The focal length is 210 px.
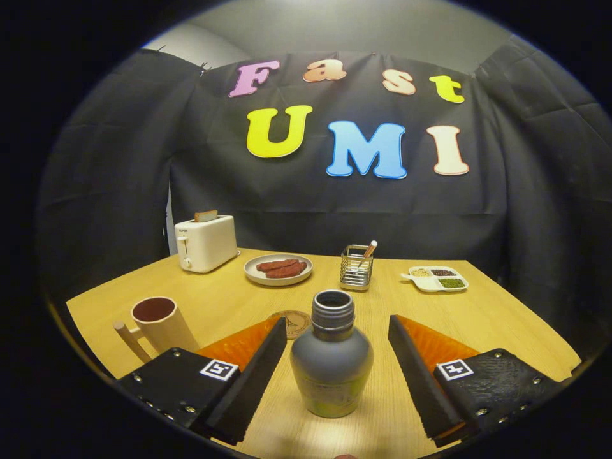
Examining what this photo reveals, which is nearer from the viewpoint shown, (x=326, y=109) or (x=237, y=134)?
(x=326, y=109)

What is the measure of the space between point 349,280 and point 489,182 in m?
0.717

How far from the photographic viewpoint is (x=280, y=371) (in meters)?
0.228

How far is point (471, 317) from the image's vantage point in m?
0.281

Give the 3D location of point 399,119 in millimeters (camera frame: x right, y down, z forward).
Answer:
(378, -560, 723)

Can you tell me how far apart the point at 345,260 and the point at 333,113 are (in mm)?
763

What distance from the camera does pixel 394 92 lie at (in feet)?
2.337

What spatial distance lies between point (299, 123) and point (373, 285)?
0.842 meters

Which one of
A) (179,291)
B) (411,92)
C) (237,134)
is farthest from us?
(237,134)

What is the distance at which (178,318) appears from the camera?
217mm

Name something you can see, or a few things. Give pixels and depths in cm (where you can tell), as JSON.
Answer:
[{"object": "beige cup", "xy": [159, 324]}, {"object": "round brown coaster", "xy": [293, 322], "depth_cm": 35.1}, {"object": "wire holder", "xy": [356, 267]}, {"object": "wooden table", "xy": [502, 319], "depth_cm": 23.6}, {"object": "white toaster", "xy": [205, 241], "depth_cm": 59.3}, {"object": "grey bottle", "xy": [331, 363], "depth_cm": 10.7}]

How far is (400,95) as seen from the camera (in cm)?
70.6

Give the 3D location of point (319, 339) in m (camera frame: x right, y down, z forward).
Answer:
(0.006, 0.083, 0.121)

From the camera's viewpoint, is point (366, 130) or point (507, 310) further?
point (366, 130)

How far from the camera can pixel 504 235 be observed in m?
0.522

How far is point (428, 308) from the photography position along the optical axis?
0.350 metres

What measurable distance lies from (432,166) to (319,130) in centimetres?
51.5

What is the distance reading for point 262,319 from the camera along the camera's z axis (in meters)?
0.366
